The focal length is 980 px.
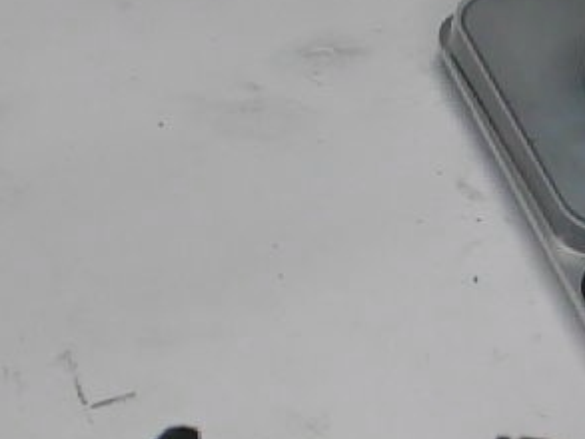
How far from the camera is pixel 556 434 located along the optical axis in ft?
1.21

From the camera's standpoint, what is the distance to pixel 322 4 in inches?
20.02

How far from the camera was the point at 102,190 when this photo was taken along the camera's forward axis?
439 millimetres

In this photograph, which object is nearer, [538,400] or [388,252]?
[538,400]

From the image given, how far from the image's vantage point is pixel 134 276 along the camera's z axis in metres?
0.41

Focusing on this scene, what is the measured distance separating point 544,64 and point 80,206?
212 millimetres

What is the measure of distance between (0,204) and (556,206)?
23.5 cm

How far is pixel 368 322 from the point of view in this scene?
0.40m

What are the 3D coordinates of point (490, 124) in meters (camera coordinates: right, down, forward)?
(0.088, -0.042, 0.432)

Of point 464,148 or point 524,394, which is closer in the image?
point 524,394

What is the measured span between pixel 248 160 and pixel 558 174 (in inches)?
5.46

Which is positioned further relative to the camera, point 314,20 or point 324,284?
point 314,20

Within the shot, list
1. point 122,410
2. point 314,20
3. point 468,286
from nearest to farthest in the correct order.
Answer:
point 122,410
point 468,286
point 314,20

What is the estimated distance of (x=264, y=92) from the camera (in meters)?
0.47

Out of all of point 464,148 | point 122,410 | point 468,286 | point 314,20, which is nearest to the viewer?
point 122,410

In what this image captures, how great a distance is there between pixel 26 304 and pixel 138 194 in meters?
0.07

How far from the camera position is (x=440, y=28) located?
18.58 inches

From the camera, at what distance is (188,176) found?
0.44 meters

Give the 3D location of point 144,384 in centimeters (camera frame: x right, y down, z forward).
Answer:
(-5.7, 6.4, 38.3)

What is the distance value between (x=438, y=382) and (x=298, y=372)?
0.06 m

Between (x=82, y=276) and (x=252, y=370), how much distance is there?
8.3 cm

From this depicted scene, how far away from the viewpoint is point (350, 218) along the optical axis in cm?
42.9

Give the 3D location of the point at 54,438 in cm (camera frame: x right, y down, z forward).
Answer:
(-8.8, 8.2, 37.0)
